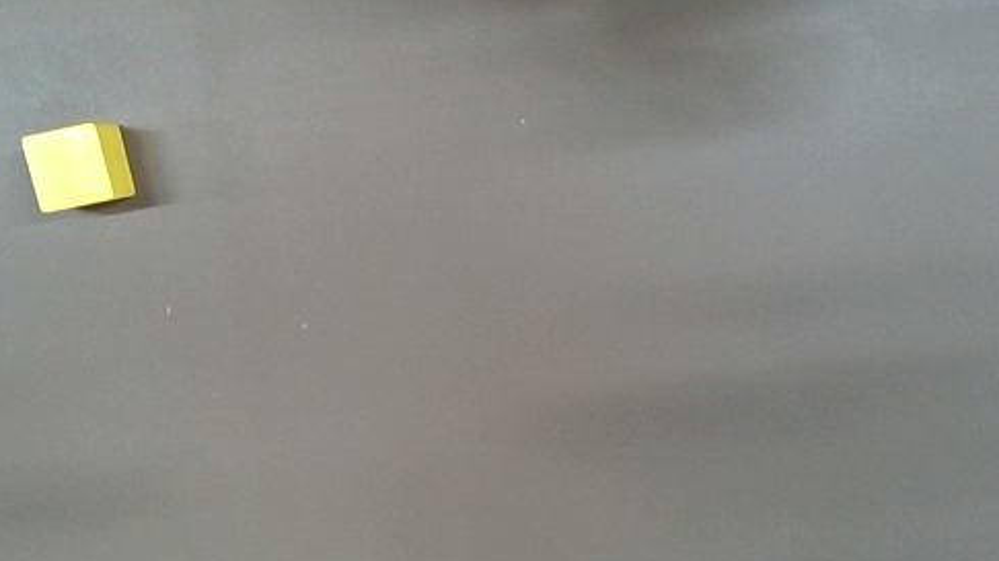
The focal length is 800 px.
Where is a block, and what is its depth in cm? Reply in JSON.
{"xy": [72, 169], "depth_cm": 50.6}
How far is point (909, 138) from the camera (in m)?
0.542
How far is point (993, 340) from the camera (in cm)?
56.8
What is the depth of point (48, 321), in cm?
57.5
